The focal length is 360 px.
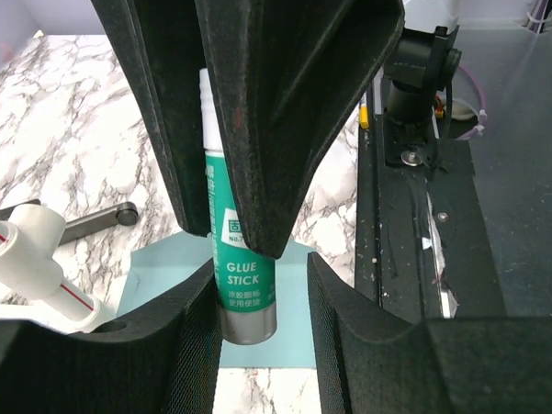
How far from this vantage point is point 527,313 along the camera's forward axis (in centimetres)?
34.9

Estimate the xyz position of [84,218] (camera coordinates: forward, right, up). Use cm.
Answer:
(44.3, -23.4, -1.5)

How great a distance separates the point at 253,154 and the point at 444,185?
16.97 inches

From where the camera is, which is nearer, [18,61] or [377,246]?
[377,246]

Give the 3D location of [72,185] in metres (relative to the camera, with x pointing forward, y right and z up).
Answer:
(0.516, -0.290, 0.030)

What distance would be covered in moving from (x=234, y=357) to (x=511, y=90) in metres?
0.566

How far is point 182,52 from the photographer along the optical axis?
0.311 feet

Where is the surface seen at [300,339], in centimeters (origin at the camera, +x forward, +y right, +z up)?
(35.7, 2.5, -13.2)

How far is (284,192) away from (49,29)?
99.6 centimetres

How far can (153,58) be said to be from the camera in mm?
88

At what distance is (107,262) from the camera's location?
0.433 m

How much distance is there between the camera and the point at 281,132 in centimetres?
8.9

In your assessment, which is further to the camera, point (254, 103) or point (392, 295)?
point (392, 295)

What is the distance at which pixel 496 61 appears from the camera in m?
0.603

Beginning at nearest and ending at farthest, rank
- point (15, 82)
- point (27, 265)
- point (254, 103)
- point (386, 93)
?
point (254, 103) → point (27, 265) → point (386, 93) → point (15, 82)

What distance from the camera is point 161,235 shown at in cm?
44.9

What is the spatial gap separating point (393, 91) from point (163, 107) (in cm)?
46.4

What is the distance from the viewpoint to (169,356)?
0.226 ft

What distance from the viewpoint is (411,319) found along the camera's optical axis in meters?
0.359

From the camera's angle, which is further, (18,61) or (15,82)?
(18,61)

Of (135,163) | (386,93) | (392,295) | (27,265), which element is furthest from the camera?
(386,93)

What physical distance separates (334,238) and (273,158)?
34.7cm
